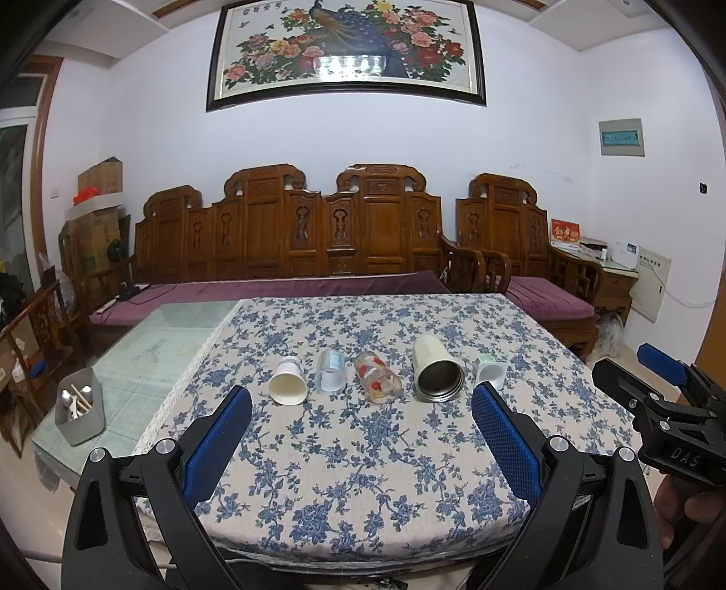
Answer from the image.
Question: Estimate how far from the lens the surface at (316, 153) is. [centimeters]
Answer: 144.8 centimetres

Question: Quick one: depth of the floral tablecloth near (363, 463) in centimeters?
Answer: 36.1 centimetres

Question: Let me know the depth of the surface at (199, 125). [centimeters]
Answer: 130.9 centimetres

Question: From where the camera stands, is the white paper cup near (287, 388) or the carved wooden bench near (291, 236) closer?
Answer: the white paper cup

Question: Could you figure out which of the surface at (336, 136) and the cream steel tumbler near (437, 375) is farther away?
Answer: the surface at (336, 136)

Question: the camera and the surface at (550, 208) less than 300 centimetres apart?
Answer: yes

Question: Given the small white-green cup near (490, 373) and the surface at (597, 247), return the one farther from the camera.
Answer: the surface at (597, 247)

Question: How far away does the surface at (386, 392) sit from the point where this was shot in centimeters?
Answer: 50.9 centimetres

